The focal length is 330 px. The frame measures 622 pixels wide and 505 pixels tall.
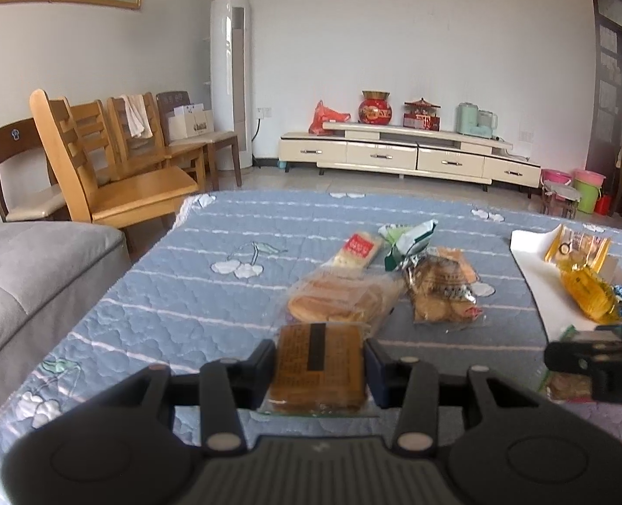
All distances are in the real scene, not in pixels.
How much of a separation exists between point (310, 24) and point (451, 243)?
249.9 centimetres

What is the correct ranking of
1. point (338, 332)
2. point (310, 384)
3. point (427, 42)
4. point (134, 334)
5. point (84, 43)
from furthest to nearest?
1. point (427, 42)
2. point (84, 43)
3. point (134, 334)
4. point (338, 332)
5. point (310, 384)

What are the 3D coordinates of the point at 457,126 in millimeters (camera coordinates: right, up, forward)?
(1149, 1015, 2280)

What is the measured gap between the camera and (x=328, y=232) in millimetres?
466

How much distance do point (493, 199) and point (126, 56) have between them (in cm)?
265.3

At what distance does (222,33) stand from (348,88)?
1094mm

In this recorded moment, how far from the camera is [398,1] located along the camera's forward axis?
1912 mm

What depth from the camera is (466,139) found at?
2.157m

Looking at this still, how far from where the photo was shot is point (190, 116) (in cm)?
189.1

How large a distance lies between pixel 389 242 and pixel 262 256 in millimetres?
166

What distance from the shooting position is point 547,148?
2.141 metres

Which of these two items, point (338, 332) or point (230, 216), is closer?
point (338, 332)

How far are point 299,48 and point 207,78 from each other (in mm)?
781

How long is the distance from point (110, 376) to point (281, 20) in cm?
278.5

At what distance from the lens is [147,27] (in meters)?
1.527

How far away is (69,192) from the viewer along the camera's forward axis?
2.358 feet

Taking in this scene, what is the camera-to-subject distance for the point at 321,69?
2321 millimetres

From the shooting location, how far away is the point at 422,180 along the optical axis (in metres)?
2.454

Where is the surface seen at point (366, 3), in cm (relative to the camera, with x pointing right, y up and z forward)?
(41.4, 195.9, 197.1)

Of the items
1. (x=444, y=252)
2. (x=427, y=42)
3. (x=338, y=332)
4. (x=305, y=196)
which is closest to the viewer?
(x=338, y=332)

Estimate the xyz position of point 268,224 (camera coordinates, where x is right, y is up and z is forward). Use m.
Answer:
(-0.064, 0.042, 0.493)

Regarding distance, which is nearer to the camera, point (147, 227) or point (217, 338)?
point (217, 338)

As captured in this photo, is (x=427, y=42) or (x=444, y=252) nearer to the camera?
(x=444, y=252)
